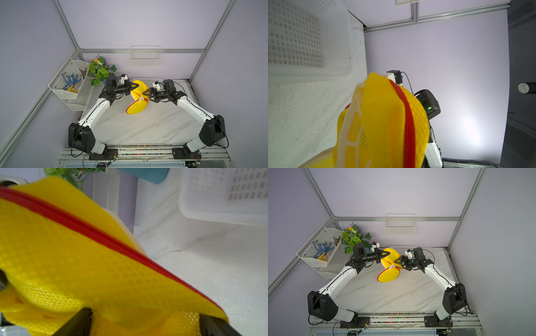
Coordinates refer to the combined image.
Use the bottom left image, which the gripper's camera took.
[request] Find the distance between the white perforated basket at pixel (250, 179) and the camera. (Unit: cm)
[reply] About 20 cm from the camera.
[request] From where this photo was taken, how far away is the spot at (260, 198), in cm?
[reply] The depth is 19 cm.
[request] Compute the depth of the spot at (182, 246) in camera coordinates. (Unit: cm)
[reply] Looks like 37 cm.
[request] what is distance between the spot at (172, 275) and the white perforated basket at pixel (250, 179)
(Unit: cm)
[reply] That's roughly 27 cm.
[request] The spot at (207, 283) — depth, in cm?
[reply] About 29 cm.
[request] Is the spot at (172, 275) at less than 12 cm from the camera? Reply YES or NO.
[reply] YES
